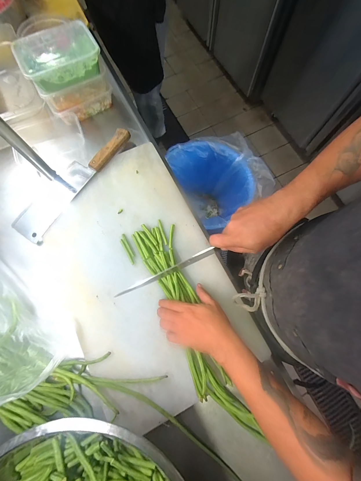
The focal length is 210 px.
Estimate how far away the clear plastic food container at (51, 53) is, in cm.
48.7
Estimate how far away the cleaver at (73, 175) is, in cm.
51.9
